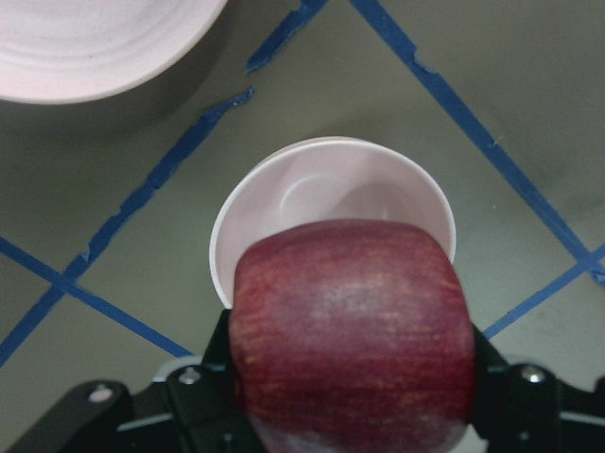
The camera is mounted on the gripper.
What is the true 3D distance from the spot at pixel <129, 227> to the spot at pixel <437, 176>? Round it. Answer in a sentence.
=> The spot at pixel <437, 176> lies at a distance from the spot at pixel <129, 227> of about 0.18 meters.
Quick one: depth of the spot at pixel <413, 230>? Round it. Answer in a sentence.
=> The distance from the camera to the spot at pixel <413, 230> comes out to 0.14 meters.
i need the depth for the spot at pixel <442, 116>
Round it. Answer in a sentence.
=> The camera sees the spot at pixel <442, 116> at a depth of 0.24 meters.
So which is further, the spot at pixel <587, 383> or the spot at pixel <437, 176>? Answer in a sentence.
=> Of the spot at pixel <587, 383> and the spot at pixel <437, 176>, the one sitting further away is the spot at pixel <587, 383>.
